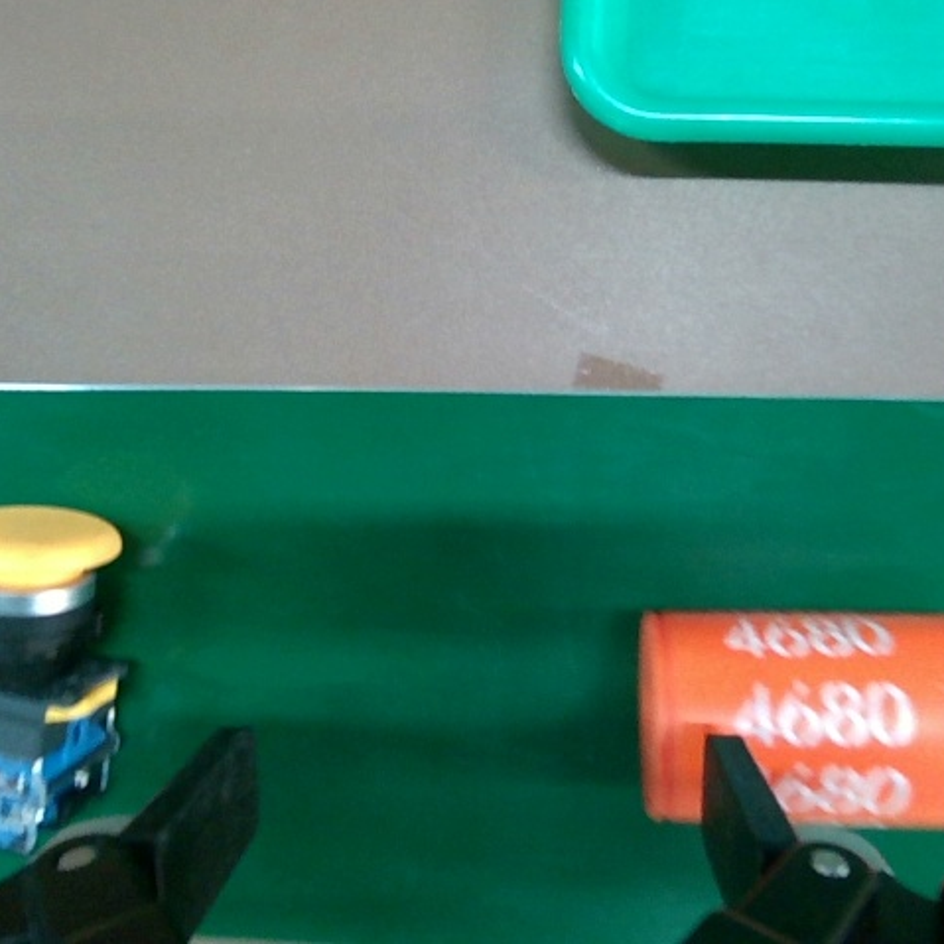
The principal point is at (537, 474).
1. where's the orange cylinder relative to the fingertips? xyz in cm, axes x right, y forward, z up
(8.4, -0.9, 0.9)
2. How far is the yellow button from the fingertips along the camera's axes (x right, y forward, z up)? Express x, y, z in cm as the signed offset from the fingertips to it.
(-11.2, 1.7, 4.2)
